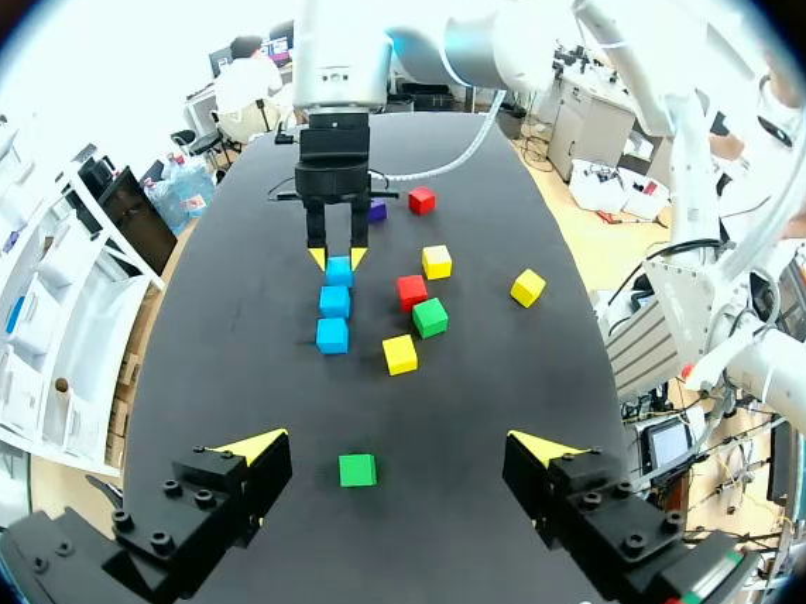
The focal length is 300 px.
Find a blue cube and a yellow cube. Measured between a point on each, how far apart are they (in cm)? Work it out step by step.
Blue cube: at (331, 328), depth ≈ 32.9 cm
Yellow cube: at (400, 352), depth ≈ 31.2 cm
Gap in the image plane ≈ 8.1 cm
Depth gap = 32.9 − 31.2 = 1.7 cm
Total distance = √(gap in the image plane² + depth gap²) = √(8.1² + 1.7²) = 8.3 cm
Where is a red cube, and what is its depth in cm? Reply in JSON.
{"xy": [412, 288], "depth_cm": 34.6}
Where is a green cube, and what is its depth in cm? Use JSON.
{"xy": [431, 319], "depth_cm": 32.6}
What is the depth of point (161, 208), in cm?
143.2
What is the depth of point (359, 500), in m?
0.266
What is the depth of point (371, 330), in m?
0.357
